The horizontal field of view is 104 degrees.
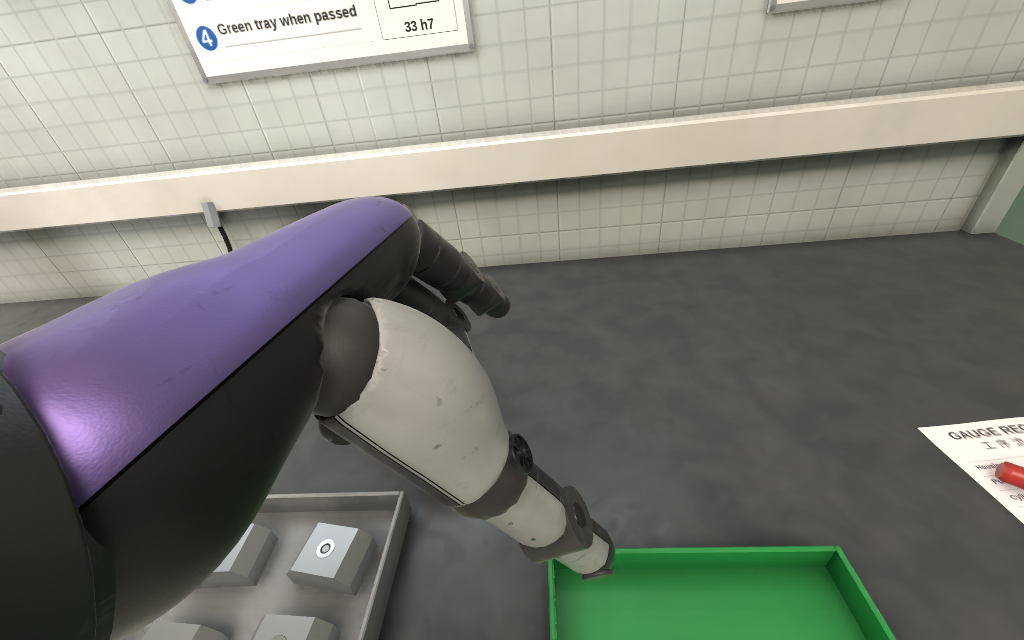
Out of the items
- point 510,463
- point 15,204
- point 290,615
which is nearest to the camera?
point 510,463

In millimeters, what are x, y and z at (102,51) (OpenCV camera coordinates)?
(-638, -419, 627)

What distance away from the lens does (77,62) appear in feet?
2.088

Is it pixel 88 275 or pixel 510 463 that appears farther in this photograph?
pixel 88 275

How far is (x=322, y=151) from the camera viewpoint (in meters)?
0.699

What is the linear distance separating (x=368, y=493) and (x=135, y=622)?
0.321 metres

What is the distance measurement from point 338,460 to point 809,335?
0.620m

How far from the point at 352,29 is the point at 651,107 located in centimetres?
46.9

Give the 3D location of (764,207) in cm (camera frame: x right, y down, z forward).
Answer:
(45.6, -20.3, 72.5)

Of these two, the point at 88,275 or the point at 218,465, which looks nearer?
the point at 218,465

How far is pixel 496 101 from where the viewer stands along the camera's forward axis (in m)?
0.645

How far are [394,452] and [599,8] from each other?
2.222 ft

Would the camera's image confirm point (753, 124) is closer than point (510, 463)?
No

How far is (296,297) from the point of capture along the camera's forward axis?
11.0 cm

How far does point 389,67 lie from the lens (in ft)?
2.048

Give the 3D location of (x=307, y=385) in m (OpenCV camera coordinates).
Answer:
(-0.053, 0.017, 0.105)

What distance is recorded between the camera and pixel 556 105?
64.5 cm

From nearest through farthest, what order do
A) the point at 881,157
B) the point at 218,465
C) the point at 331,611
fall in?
1. the point at 218,465
2. the point at 331,611
3. the point at 881,157

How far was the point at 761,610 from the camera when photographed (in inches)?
11.66

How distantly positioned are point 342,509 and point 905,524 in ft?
1.644

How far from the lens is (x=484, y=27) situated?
59.1 cm

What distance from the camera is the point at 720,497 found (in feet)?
1.224

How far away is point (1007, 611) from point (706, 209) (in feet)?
1.984
